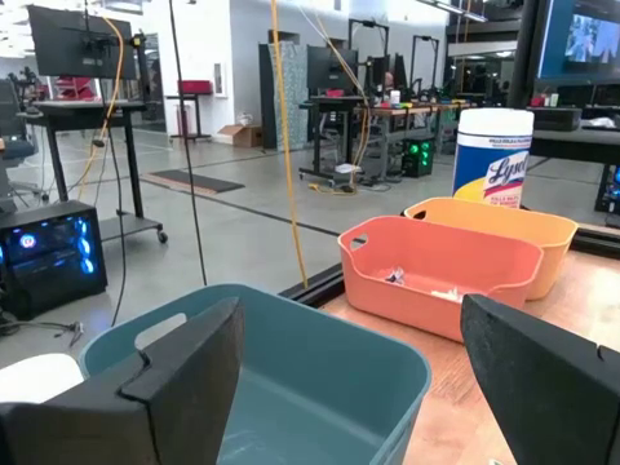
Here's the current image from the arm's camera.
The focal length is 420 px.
Please tell me the depth of the spot at [399, 40] as seen from the camera. Answer in m. ~4.75 meters.
Taking depth into account, what's the distance between the spot at [455, 246] and the spot at [277, 134], in m? ~4.51 meters.
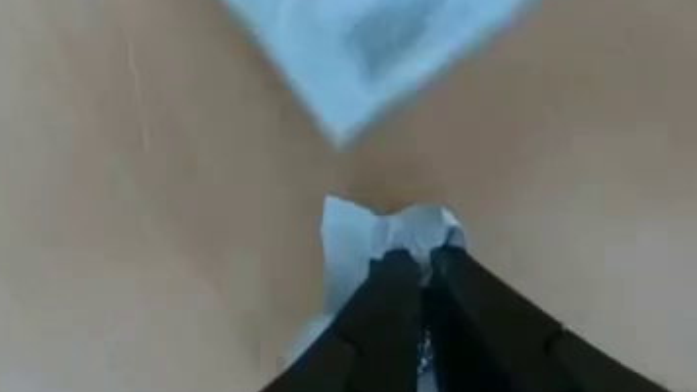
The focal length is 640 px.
Please tell me the depth of the spot at [292, 175] as seen from the camera. Answer in m. ~0.11 meters.
Taking depth into account, what's the distance between the spot at [480, 347] and the spot at [292, 175], in m? ~0.05 meters.
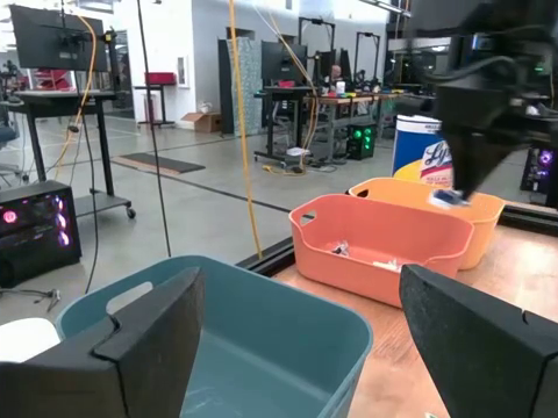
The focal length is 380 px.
Please tell me the depth of the spot at [134, 309] as seen from the camera. Answer in m. ~0.08 meters.
Taking depth into account, what's the distance between the spot at [388, 375] and the spot at [134, 309], in m? ~0.31 meters.
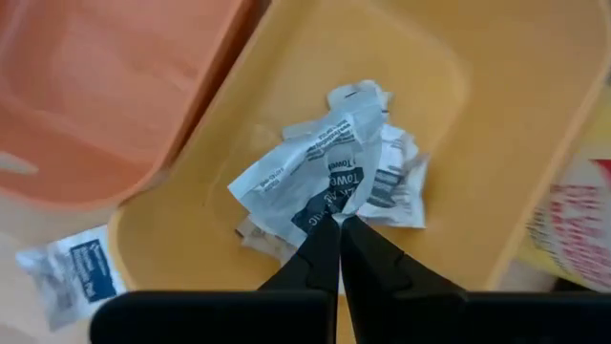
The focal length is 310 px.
Please tell me the depth of the spot at [305, 20] as seen from the camera. Answer in m. ~0.18 meters.
Taking depth into account, what's the distance between the spot at [192, 32] and the spot at [134, 216], in m? ~0.12 meters.
